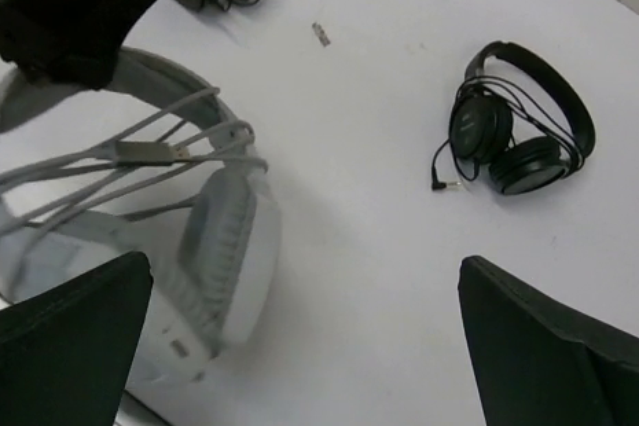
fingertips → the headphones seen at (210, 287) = 7 inches.
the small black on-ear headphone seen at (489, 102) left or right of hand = Right.
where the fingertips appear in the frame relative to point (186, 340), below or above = Above.
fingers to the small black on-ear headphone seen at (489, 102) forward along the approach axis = 12 inches.
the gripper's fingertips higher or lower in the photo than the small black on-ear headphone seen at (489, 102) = Lower.
